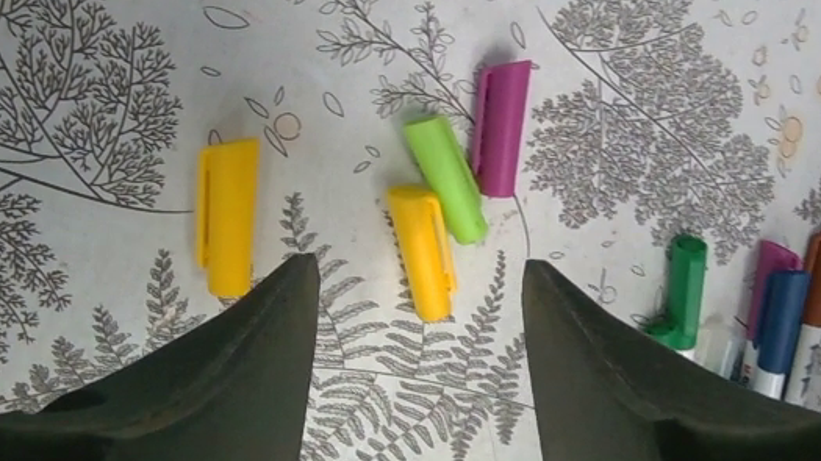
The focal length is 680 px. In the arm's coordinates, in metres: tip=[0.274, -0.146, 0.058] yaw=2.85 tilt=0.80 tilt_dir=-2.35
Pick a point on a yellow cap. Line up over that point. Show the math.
Yellow cap: at (415, 205)
Going straight down, the gripper lands at: (350, 224)
Offset right in the image ≈ 0.016 m
Offset up in the image ≈ 0.007 m
Image right, in the arm's axes = (cos(yaw), sin(yaw)) = (cos(2.85), sin(2.85)) = (-0.958, 0.287)
Image up, in the arm's axes = (-sin(yaw), cos(yaw)) = (-0.287, -0.958)
Move = offset right · image right + offset up · image up = 0.016 · (-0.958, 0.287) + 0.007 · (-0.287, -0.958) = (-0.017, -0.002) m
Goal = tip + move = (0.274, -0.146) + (-0.017, -0.002) = (0.257, -0.148) m
Length of the move = √((-0.017)² + (-0.002)²) = 0.017 m
Lined up before the move (within 0.02 m)? 0.017 < 0.02, so yes
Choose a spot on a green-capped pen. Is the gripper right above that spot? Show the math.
Green-capped pen: at (429, 135)
Going straight down, the gripper lands at: (350, 224)
Offset right in the image ≈ 0.019 m
Offset up in the image ≈ 0.027 m
Image right, in the arm's axes = (cos(yaw), sin(yaw)) = (cos(2.85), sin(2.85)) = (-0.958, 0.287)
Image up, in the arm's axes = (-sin(yaw), cos(yaw)) = (-0.287, -0.958)
Move = offset right · image right + offset up · image up = 0.019 · (-0.958, 0.287) + 0.027 · (-0.287, -0.958) = (-0.026, -0.020) m
Goal = tip + move = (0.274, -0.146) + (-0.026, -0.020) = (0.248, -0.166) m
Length of the move = √((-0.026)² + (-0.020)²) = 0.033 m
Lined up (within 0.02 m)? 0.033 ≥ 0.02, so no
